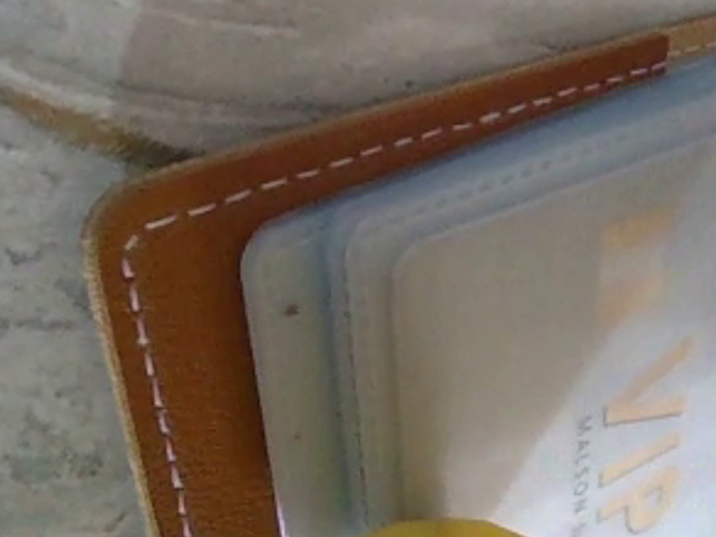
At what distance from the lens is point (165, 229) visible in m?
0.07

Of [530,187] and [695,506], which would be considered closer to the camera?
[530,187]

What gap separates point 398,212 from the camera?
0.08m

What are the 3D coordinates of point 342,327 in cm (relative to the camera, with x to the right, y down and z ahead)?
(-0.1, 0.5, 8.0)

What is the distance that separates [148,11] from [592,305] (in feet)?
0.16

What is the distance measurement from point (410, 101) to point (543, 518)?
1.92 inches

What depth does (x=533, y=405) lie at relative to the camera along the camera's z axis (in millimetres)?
94

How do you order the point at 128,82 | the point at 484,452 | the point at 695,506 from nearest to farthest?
1. the point at 128,82
2. the point at 484,452
3. the point at 695,506

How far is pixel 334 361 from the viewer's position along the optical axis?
82 mm

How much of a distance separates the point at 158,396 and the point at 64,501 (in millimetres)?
15

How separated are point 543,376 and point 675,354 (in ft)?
0.06

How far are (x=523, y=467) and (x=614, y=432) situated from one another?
0.01 metres

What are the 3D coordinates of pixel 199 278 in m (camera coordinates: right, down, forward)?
(-0.012, 0.001, 0.075)

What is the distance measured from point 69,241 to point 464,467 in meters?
0.04

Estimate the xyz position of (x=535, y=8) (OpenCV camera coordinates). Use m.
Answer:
(0.016, -0.024, 0.085)

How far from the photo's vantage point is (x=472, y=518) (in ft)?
0.32

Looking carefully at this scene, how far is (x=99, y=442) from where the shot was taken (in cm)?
8.4

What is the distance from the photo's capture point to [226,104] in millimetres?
75

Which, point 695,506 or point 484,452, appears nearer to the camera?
point 484,452

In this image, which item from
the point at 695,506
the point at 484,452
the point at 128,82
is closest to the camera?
the point at 128,82

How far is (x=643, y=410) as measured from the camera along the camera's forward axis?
10.4 centimetres

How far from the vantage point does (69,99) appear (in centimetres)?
6.9
